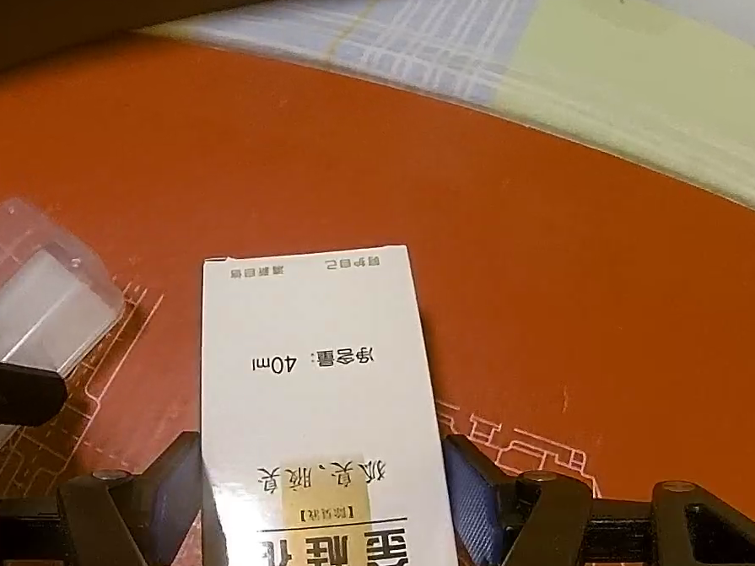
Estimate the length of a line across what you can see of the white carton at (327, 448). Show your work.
Physical span ~ 5.1 cm
Endpoints: (201, 459), (440, 439)
Span in the image = sqrt((440 - 201)**2 + (459 - 439)**2) = 240 px
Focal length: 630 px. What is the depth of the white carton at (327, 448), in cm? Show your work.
Depth = focal length * physical span / span in the image = 630 * 5.1 / 240 = 13.4 cm
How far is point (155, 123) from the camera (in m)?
0.26
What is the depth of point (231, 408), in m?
0.14
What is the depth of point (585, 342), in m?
0.20
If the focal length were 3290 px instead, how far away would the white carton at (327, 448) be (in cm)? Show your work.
Depth = focal length * physical span / span in the image = 3290 * 5.1 / 240 = 69.9 cm
